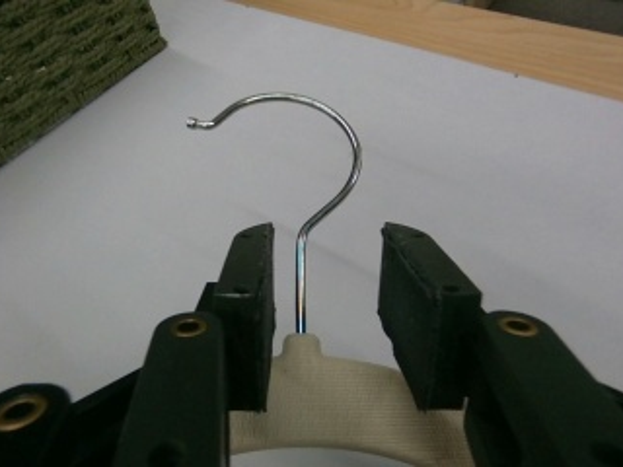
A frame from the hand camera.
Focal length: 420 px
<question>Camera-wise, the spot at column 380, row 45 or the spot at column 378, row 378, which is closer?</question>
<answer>The spot at column 378, row 378 is the nearer one.</answer>
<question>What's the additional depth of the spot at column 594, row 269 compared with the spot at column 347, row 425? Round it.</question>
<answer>Around 0.09 m, I think.</answer>
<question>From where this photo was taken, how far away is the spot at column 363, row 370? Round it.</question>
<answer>Close to 0.09 m.</answer>
